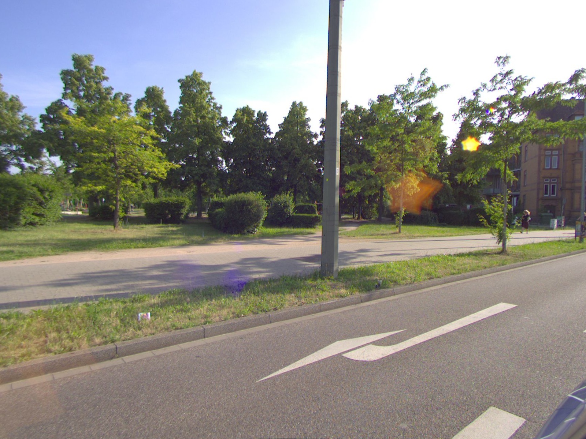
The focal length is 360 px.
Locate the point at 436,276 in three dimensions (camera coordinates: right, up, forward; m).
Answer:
(3.22, -1.24, 8.25)

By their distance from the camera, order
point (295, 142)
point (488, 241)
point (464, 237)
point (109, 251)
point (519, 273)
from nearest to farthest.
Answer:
point (519, 273)
point (109, 251)
point (488, 241)
point (464, 237)
point (295, 142)

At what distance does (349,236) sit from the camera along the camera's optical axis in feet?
61.1

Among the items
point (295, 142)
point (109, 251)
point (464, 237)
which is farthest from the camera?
point (295, 142)

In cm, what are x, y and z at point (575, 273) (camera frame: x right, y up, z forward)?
(742, -137, 968)

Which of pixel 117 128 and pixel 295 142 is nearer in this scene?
pixel 117 128

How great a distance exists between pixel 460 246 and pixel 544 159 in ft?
150

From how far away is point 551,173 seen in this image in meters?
50.2

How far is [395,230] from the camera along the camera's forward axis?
21.5 meters

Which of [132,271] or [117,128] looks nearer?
[132,271]

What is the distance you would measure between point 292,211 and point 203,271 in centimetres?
1796

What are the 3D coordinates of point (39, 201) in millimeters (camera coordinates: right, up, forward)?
(-14683, 1000, 20785)

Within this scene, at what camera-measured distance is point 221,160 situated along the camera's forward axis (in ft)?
113

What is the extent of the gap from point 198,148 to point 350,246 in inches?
931

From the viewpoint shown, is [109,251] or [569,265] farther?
[569,265]

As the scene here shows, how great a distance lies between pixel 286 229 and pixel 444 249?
31.2 ft

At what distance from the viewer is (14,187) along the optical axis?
57.0ft

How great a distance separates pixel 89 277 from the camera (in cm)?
712

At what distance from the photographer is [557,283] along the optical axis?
27.1 ft

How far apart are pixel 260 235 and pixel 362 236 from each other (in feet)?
17.0

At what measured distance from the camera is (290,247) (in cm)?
1280

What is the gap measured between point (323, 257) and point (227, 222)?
40.3 ft

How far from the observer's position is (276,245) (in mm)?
13491
